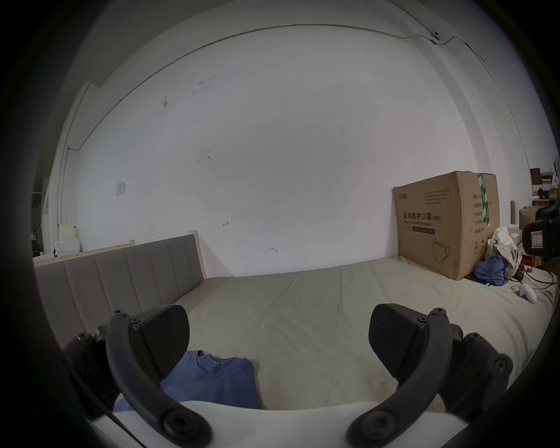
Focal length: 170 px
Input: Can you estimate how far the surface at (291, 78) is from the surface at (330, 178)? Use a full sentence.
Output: In the real scene, the surface at (330, 178) and the surface at (291, 78) are separated by 37.8 inches, point to point.
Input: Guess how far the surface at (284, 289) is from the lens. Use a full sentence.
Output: From the lens, the surface at (284, 289) is about 32.9 inches away.
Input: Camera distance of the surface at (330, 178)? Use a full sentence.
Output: The depth of the surface at (330, 178) is 42.2 inches.
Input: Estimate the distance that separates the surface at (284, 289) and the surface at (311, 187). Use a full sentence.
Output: The distance from the surface at (284, 289) to the surface at (311, 187) is 26.6 inches.
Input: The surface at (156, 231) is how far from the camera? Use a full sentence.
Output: The surface at (156, 231) lies at roughly 48.8 inches from the camera.
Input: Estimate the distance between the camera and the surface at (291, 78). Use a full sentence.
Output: In this image, the depth of the surface at (291, 78) is roughly 41.3 inches.
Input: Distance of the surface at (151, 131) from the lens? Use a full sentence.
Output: Measured from the camera, the surface at (151, 131) is 47.7 inches away.
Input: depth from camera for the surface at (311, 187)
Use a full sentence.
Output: From where the picture was taken, the surface at (311, 187) is about 42.9 inches away.
